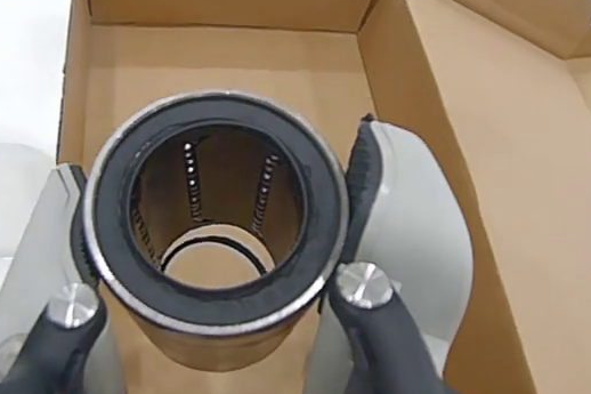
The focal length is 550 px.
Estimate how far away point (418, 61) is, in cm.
34.3
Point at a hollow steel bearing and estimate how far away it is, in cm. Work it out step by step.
Location: (215, 306)
Endpoints: (122, 125), (306, 310)
Size in the image = sqrt((306 - 122)^2 + (310 - 125)^2) = 261 px
True size ≈ 5.2 cm
Depth = focal length * true size / size in the image = 550 * 5.2 / 261 = 11.0 cm
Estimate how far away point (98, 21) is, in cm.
39.4
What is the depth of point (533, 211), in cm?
30.4
